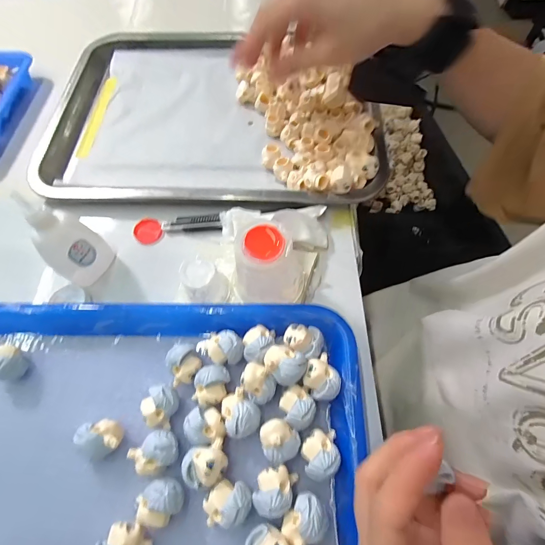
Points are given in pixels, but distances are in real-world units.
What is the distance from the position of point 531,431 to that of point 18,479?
31.8cm

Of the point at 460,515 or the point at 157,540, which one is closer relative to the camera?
the point at 460,515

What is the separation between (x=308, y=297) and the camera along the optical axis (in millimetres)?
278

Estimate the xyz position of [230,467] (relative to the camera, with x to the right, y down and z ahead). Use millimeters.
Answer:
(-28, 127, 217)

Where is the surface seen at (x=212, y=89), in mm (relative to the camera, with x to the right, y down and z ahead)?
(-70, -214, 391)

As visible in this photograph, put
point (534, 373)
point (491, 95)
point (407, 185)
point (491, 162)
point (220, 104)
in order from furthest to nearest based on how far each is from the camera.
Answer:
point (407, 185) > point (220, 104) > point (491, 162) > point (491, 95) > point (534, 373)

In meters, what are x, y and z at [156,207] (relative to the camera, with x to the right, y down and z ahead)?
(-0.110, -0.062, 0.318)

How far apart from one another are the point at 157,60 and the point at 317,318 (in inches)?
15.28

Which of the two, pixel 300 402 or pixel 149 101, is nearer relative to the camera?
pixel 300 402

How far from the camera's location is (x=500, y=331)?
21.9 cm

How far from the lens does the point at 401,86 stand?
0.290 metres

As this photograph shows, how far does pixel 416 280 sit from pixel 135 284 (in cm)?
33.9

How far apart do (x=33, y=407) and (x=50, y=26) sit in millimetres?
564

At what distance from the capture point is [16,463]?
22.3 centimetres

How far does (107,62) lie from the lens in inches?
16.82

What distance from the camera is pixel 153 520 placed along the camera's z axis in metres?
0.194

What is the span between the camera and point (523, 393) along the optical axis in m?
0.192

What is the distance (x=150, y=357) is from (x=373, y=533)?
182mm

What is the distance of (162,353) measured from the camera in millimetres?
258

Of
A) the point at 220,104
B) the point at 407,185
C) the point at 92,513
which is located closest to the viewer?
the point at 92,513

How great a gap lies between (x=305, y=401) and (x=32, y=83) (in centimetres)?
48.9

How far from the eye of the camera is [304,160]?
327 mm

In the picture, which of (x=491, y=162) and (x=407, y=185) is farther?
(x=407, y=185)
